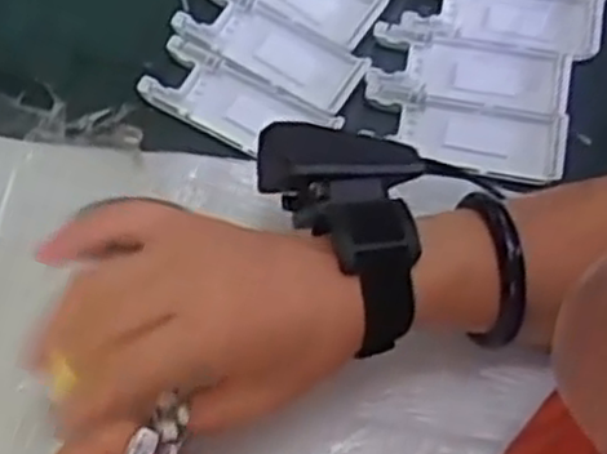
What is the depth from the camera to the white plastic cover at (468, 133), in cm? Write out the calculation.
Opposite edges: (396, 128), (565, 154)
Real span across the line of sight ≈ 8.9 cm
Apparent span = √((565 - 396)² + (154 - 128)²) = 171 px
Focal length ≈ 950 px
Depth = focal length × real span / apparent span = 950 × 8.9 / 171 = 49.4 cm
